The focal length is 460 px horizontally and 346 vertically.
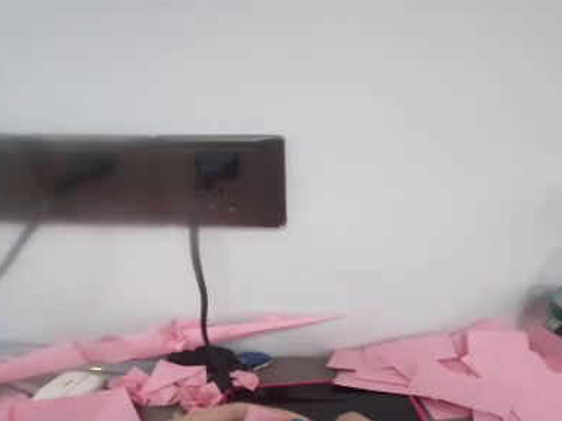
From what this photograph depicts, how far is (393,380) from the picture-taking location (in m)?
0.347

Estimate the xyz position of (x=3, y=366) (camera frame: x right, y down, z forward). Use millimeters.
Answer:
(-238, 178, 371)

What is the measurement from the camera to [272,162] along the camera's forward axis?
0.999ft

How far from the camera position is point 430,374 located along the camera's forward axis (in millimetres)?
345

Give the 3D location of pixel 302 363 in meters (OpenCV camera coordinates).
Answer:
(0.020, 0.187, 0.399)

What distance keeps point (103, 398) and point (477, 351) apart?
0.297 metres

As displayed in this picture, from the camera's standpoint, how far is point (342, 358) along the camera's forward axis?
39.3cm

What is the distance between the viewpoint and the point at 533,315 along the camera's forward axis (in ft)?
1.139

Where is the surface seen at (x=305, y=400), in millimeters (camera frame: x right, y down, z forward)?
(23, 237, 400)

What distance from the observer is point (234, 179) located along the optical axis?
312mm

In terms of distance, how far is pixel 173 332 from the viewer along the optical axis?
35.9cm

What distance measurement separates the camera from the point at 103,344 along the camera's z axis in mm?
367

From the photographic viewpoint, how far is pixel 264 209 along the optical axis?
319 millimetres
